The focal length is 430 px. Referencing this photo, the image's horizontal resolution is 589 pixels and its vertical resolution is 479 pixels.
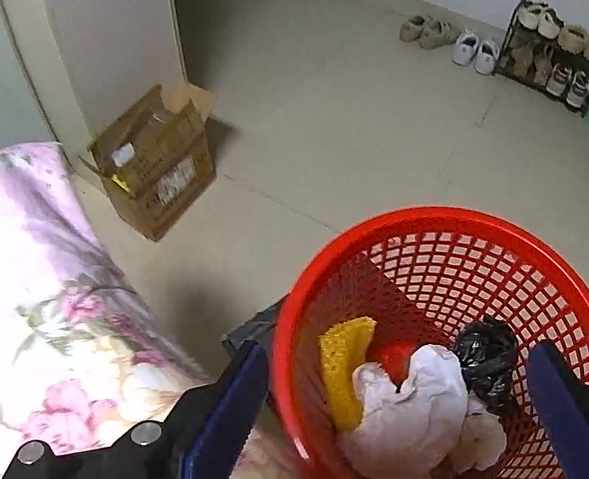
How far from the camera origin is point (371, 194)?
1.137m

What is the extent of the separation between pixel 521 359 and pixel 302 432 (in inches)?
7.81

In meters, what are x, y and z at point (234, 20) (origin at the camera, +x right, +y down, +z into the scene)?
(-0.302, -0.943, 1.717)

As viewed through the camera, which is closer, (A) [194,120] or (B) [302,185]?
(A) [194,120]

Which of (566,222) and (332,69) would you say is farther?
(332,69)

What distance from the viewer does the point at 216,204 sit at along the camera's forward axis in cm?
114.6

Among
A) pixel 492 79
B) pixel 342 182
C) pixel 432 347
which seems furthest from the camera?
pixel 492 79

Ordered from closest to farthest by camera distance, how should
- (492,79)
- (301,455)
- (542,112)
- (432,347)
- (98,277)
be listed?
(301,455) < (98,277) < (432,347) < (542,112) < (492,79)

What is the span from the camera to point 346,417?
11.37 inches

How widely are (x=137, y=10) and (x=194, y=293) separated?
2.194 feet

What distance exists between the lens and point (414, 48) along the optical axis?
1546 millimetres

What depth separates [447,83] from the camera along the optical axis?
141.4cm

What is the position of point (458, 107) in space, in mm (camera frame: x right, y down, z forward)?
(540, -453, 1340)

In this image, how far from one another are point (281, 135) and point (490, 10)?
41.82 inches

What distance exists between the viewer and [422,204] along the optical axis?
1.113 metres

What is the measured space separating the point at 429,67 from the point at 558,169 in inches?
24.35

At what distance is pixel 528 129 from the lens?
1.274 meters

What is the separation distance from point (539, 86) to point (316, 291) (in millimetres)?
1542

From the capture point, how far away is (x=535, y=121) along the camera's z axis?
51.09 inches

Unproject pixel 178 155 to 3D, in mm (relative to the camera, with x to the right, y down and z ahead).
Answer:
(-286, -198, 1012)

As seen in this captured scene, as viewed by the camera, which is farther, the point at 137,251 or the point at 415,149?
the point at 415,149

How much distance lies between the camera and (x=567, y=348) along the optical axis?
0.245m

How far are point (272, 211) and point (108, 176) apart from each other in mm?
429
